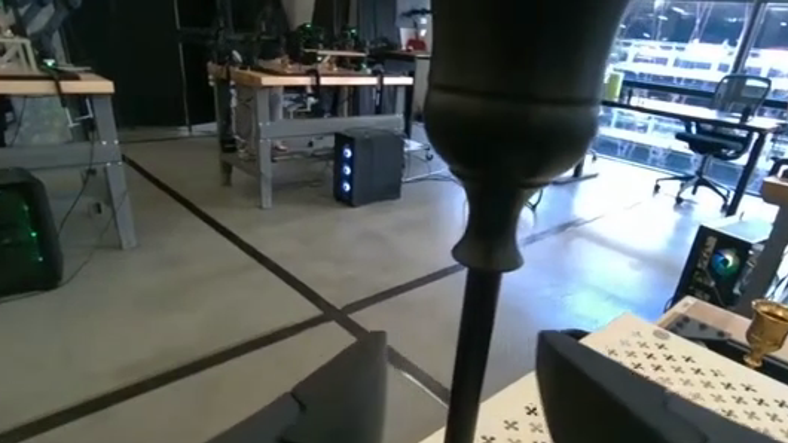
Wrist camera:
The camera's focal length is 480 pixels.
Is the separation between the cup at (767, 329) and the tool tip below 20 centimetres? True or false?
False

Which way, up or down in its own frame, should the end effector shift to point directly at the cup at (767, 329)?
Down

